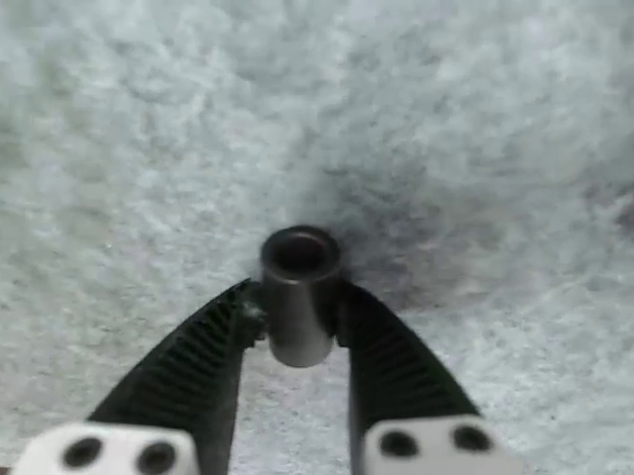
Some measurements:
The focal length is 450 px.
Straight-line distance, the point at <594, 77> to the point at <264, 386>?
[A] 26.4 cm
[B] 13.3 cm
[B] 13.3 cm

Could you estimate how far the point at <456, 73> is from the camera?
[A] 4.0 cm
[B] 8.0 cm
[B] 8.0 cm

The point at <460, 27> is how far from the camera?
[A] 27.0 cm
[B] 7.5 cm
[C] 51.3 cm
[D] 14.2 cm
[B] 7.5 cm

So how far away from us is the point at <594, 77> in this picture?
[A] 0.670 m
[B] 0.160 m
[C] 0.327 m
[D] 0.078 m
[D] 0.078 m

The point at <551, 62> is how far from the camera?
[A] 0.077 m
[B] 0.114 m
[A] 0.077 m

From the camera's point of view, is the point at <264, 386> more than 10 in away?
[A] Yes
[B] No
[B] No

